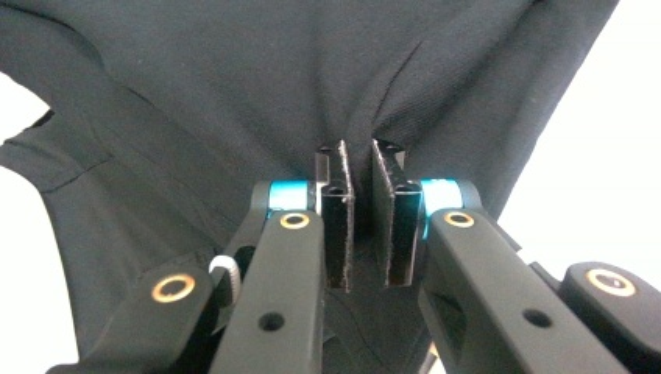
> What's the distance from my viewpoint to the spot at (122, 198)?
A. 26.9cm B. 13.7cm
A
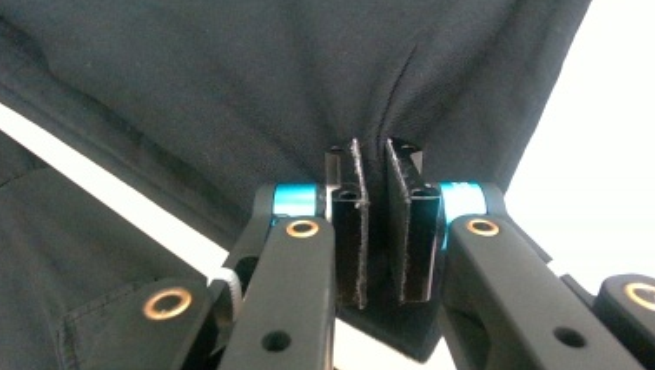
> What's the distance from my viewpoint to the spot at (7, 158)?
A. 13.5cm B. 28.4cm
B
